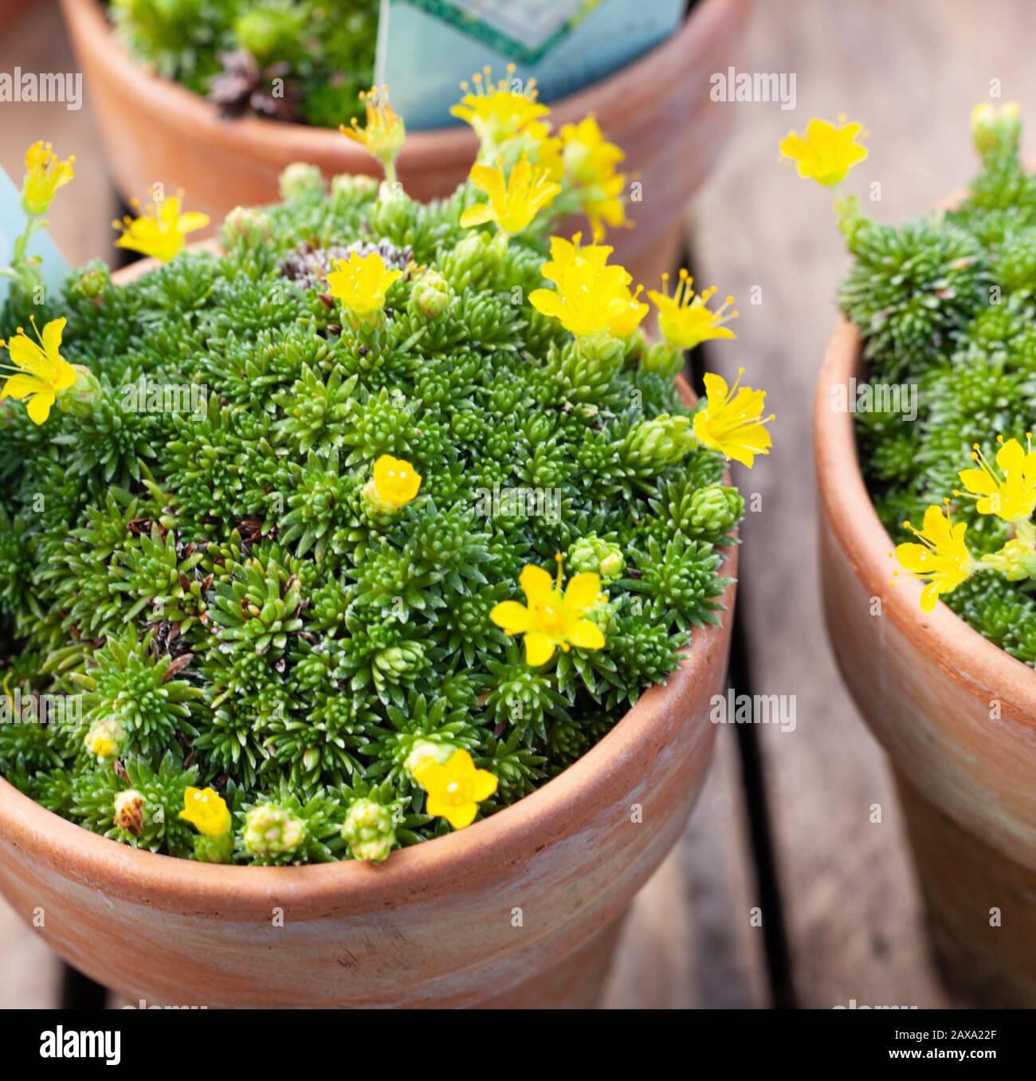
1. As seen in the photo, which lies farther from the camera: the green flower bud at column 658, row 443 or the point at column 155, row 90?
the point at column 155, row 90
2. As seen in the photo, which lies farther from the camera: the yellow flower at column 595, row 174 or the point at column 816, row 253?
the point at column 816, row 253
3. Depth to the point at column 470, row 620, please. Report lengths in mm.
246 mm
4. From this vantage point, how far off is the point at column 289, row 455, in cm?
25.3 cm
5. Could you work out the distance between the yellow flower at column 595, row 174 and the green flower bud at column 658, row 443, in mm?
49 mm
